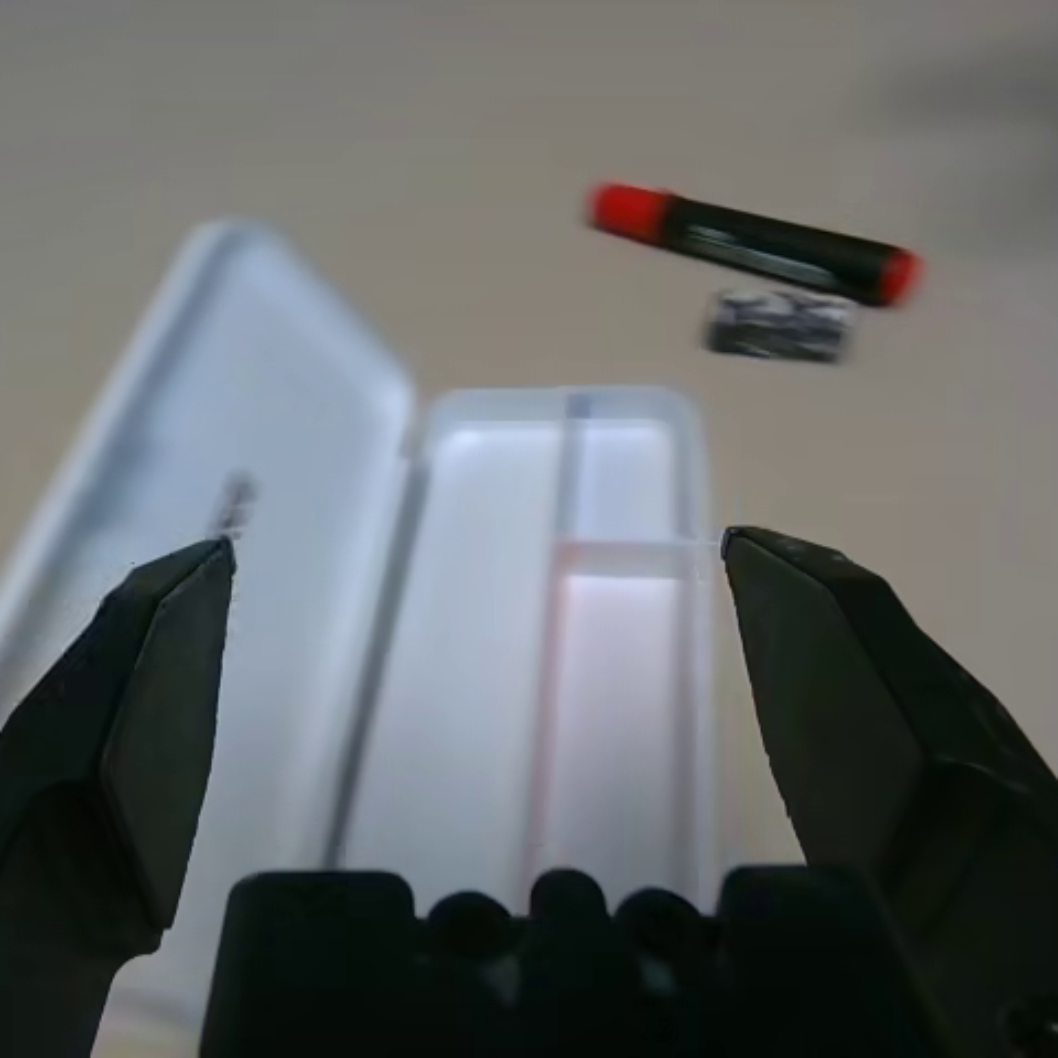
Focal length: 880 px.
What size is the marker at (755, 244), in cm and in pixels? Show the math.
Actual size ≈ 12.0 cm
Edge pixels: (592, 205), (913, 283)
Size in pixels = √((913 − 592)² + (283 − 205)²) = 330 px
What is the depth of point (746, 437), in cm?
26.9
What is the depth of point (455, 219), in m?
0.37
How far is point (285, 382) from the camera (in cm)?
24.1
